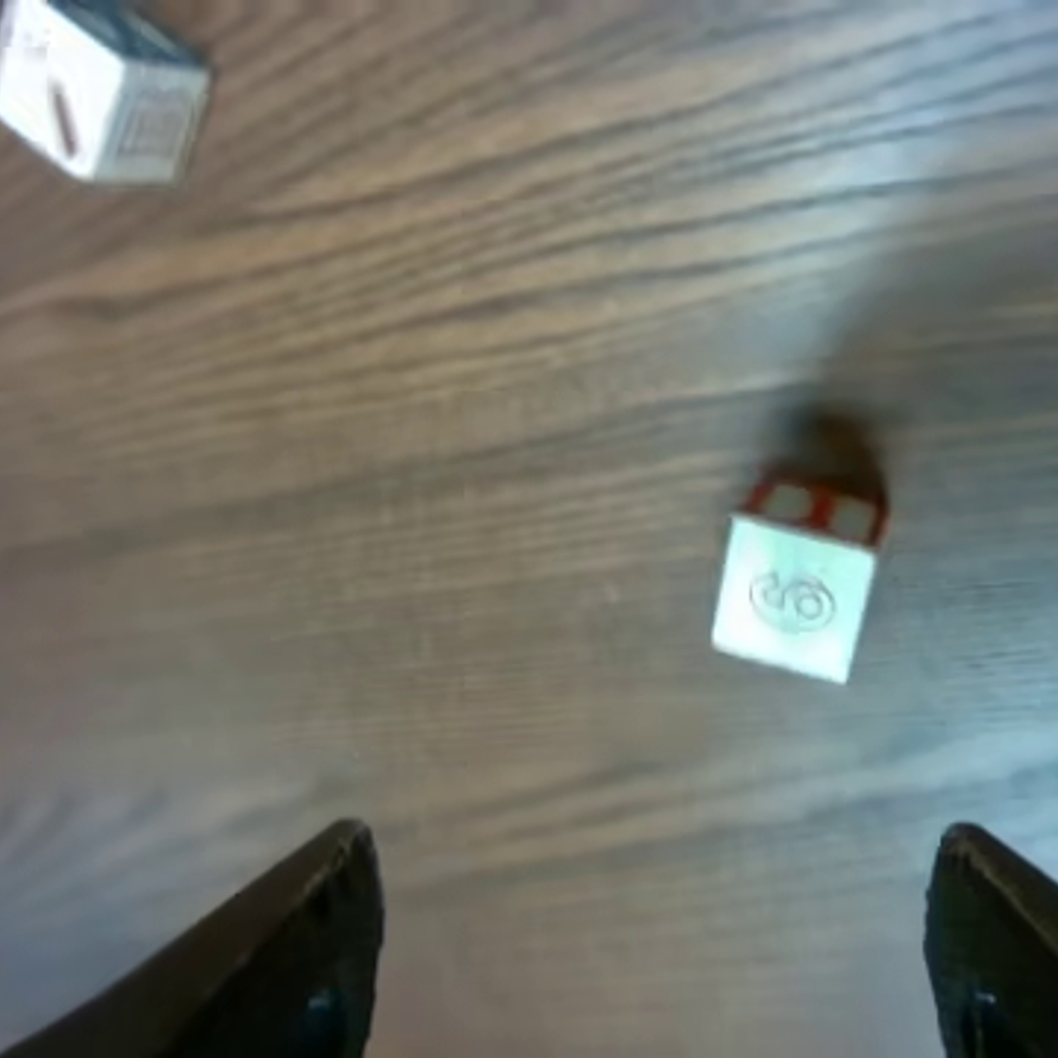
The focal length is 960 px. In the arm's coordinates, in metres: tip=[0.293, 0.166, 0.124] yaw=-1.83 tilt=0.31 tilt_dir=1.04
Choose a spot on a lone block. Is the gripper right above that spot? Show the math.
Lone block: at (789, 598)
Going straight down, the gripper lands at: (803, 540)
Gap right in the picture: about -0.002 m
Gap up in the picture: about -0.013 m
Picture right, in the arm's axes = (cos(yaw), sin(yaw)) = (cos(-1.83), sin(-1.83)) = (-0.256, -0.967)
Picture up, in the arm's axes = (-sin(yaw), cos(yaw)) = (0.967, -0.256)
Move = gap right * picture right + gap up * picture up = -0.002 * (-0.256, -0.967) + (-0.013) * (0.967, -0.256) = (-0.012, 0.005) m
New position = tip + move = (0.293, 0.166) + (-0.012, 0.005) = (0.281, 0.171) m
Length of the move = sqrt((-0.012)^2 + 0.005^2) = 0.013 m
Lined up (within 0.02 m)? 0.013 < 0.02, so yes
